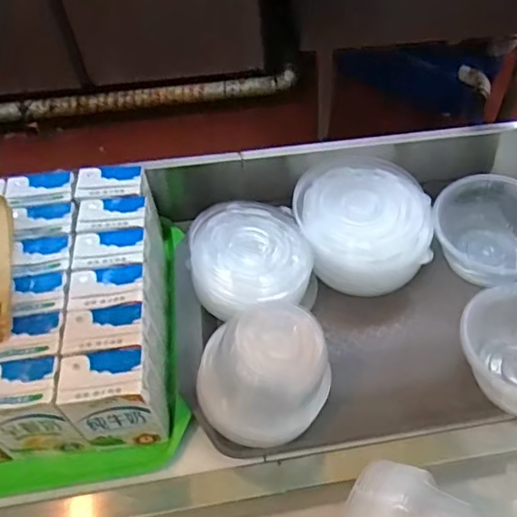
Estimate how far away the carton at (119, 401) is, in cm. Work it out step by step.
Opposite edges: (55, 400), (168, 400)
Physical size ≈ 9.5 cm
Size in pixels = 168 - 55 = 113 px
Focal length ≈ 560 px
Distance = focal length * physical size / size in pixels = 560 * 9.5 / 113 = 47.1 cm
